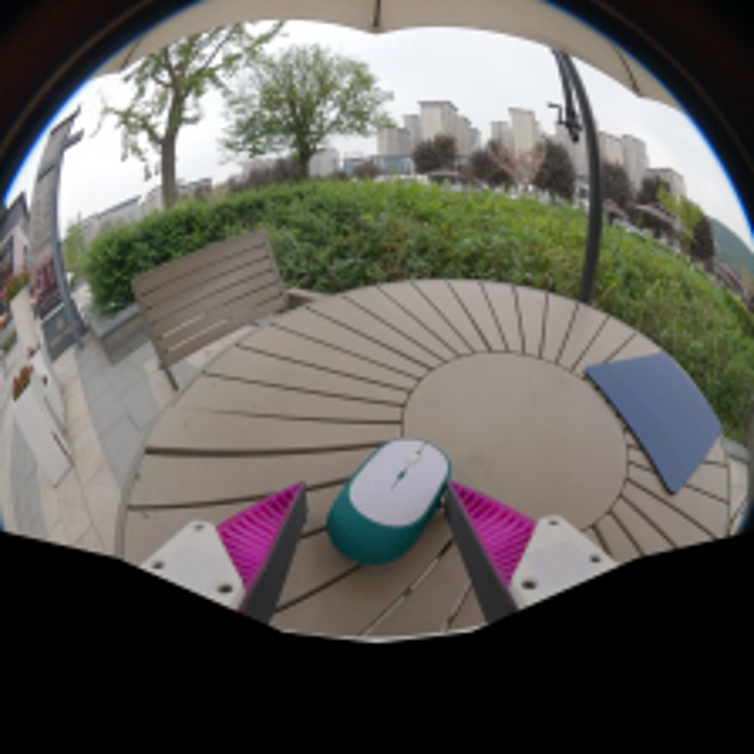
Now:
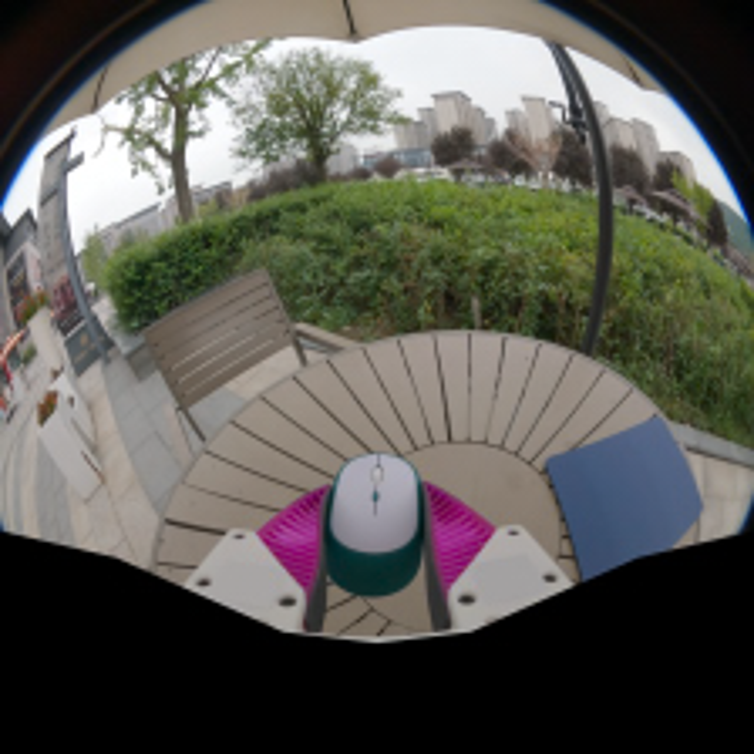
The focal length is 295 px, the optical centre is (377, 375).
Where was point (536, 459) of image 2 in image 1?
[576, 367]
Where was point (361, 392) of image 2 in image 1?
[385, 315]
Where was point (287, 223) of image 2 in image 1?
[271, 213]
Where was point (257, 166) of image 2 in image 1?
[242, 159]
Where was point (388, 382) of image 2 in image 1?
[411, 309]
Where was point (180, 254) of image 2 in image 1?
[162, 236]
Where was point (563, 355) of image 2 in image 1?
[570, 303]
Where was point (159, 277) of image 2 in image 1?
[140, 258]
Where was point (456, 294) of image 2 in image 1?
hidden
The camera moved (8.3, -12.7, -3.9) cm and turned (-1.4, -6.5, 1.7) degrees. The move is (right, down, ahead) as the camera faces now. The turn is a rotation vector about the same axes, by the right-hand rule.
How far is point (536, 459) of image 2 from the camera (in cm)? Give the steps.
Same point in image 1: (576, 367)
Lens distortion: too large to triangulate
Depth ≈ 31.5 cm
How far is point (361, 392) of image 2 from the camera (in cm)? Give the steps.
Same point in image 1: (385, 315)
Lens distortion: small
Corrected for the turn = (385, 315) rotated by (1.4, 6.5, -1.7) degrees = (417, 306)
Shift in y = 306 − 392 = -86 px
Pixels from centre = 306 − 375 = -69 px
Depth = (focal length × move down − pixels from centre × move ahead) / shift = (295 × (-12.7) − (-69) × (-3.9)) / (-86) = (-3746.5 − 269.1) / (-86) = -4015.6 / (-86) = 46.7 cm
